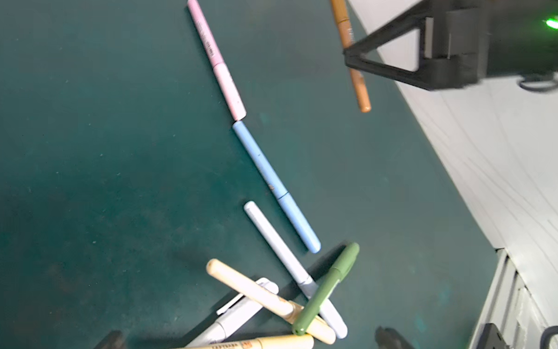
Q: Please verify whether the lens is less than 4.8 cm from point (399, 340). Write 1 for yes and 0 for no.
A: 0
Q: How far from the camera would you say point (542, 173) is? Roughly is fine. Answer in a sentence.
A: It's about 57 cm away.
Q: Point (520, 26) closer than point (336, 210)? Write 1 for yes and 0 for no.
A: 1
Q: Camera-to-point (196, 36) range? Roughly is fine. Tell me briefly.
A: About 32 cm from the camera.
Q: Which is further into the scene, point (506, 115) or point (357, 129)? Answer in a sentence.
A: Point (506, 115) is the more distant one.
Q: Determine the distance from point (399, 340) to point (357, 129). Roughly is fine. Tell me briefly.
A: Approximately 39 cm.
